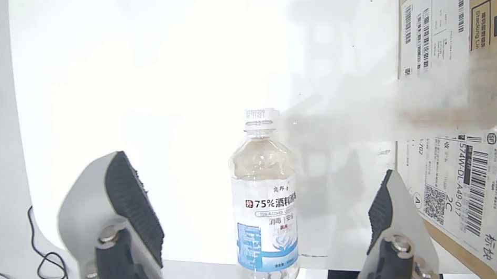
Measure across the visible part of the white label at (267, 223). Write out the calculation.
Real size ≈ 5.5 cm
Edges: (235, 225), (296, 223)
Size in the image = √((296 − 235)² + (225 − 223)²) = 61 px
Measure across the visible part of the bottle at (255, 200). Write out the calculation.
Real size ≈ 5.9 cm
Edges: (232, 202), (297, 198)
Size in the image = √((297 − 232)² + (202 − 198)²) = 65 px
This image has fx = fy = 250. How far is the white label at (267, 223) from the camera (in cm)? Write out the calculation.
Distance = focal length × real size / size in the image = 250 × 5.5 / 61 = 22.5 cm
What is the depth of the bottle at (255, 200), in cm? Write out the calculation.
Distance = focal length × real size / size in the image = 250 × 5.9 / 65 = 22.7 cm
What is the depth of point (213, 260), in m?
0.316
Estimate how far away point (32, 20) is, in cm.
26.0
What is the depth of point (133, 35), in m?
0.261
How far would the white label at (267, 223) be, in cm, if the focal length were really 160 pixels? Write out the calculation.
Distance = focal length × real size / size in the image = 160 × 5.5 / 61 = 14.4 cm
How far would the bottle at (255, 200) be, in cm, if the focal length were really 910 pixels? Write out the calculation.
Distance = focal length × real size / size in the image = 910 × 5.9 / 65 = 82.6 cm
